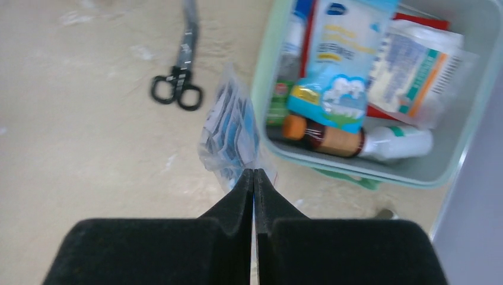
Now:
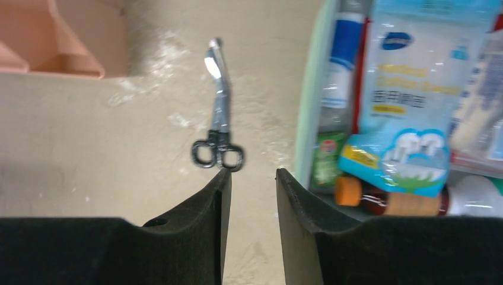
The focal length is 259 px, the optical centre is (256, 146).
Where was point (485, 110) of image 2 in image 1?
[389, 72]
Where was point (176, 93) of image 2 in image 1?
[143, 24]
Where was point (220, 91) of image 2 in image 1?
[189, 31]
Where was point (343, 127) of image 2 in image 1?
[292, 74]
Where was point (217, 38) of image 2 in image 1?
out of view
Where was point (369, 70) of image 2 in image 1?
[316, 27]
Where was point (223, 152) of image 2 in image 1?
[182, 91]
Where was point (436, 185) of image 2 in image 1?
[357, 123]
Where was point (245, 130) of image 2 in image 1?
[207, 72]
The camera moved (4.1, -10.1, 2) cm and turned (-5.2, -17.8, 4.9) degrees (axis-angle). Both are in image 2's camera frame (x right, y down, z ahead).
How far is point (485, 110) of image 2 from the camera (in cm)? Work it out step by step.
Same point in image 1: (389, 72)
Lens distortion: small
Corrected for the turn = (389, 72) rotated by (5.2, 17.8, -4.9) degrees = (512, 4)
Disparity in y = 4 - 110 = -106 px
Pixels from centre = 4 - 146 = -142 px
Depth = (focal length · move down - pixels from centre · move ahead) / disparity = (259 · (-10.1) - (-142) · 2) / (-106) = (-2615.9 - (-284)) / (-106) = -2331.9 / (-106) = 22.0 cm
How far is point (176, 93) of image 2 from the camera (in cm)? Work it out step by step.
Same point in image 1: (143, 24)
Lens distortion: small
Corrected for the turn = (143, 24) rotated by (5.2, 17.8, -4.9) degrees = (217, 13)
Disparity in y = 13 - 93 = -80 px
Pixels from centre = 13 - 146 = -133 px
Depth = (focal length · move down - pixels from centre · move ahead) / disparity = (259 · (-10.1) - (-133) · 2) / (-80) = (-2615.9 - (-266)) / (-80) = -2349.9 / (-80) = 29.4 cm
